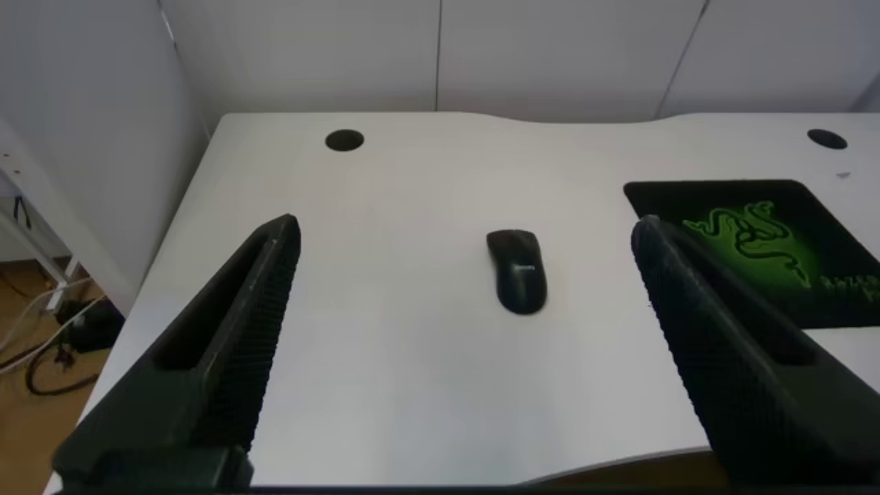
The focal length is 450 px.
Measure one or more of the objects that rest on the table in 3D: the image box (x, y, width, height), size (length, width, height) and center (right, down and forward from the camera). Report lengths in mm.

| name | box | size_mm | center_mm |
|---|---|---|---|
| black computer mouse | [487, 230, 60, 85] | [96, 50, 35] | [84, 27, 490] |

